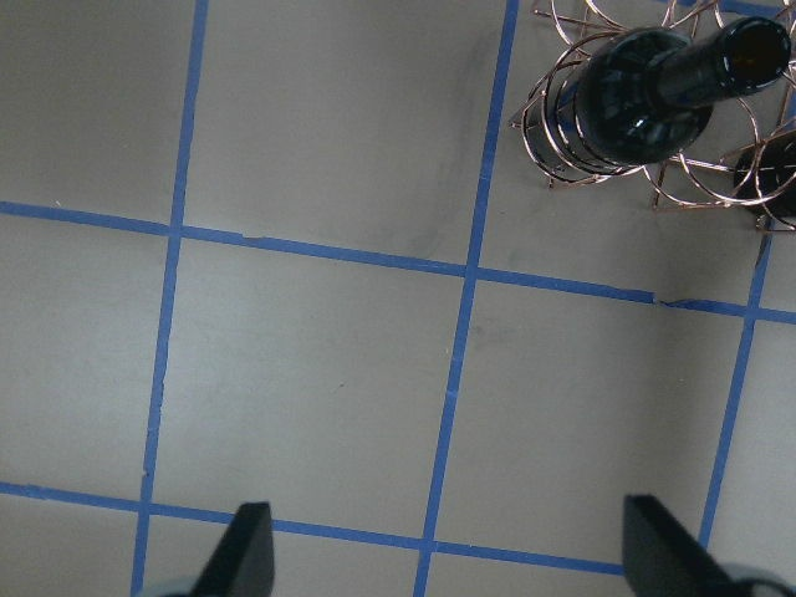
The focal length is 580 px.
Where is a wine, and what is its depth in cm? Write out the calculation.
Position in the image: (637, 102)
Endpoints: (618, 35), (694, 138)
Apparent size = √((694 − 618)² + (138 − 35)²) = 128 px
Actual size ≈ 6.8 cm
Distance = focal length × actual size / apparent size = 580 × 6.8 / 128 = 30.8 cm
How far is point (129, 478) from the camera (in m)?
0.49
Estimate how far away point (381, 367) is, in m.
0.48
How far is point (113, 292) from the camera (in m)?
0.47
